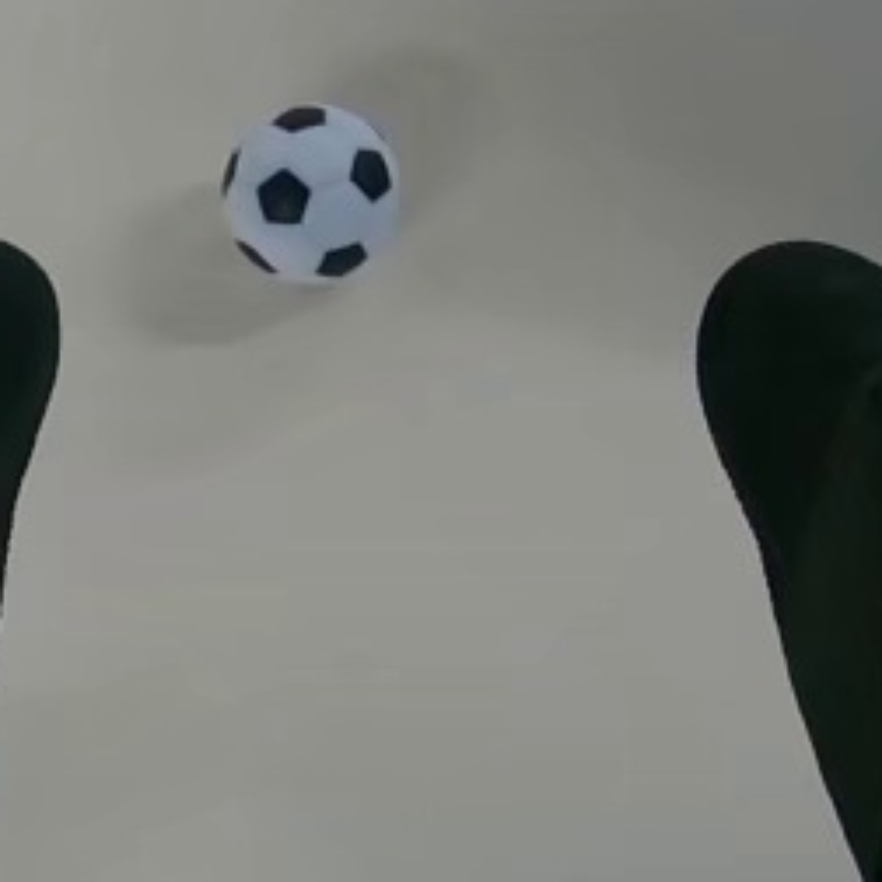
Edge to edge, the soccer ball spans 2.3 centimetres.
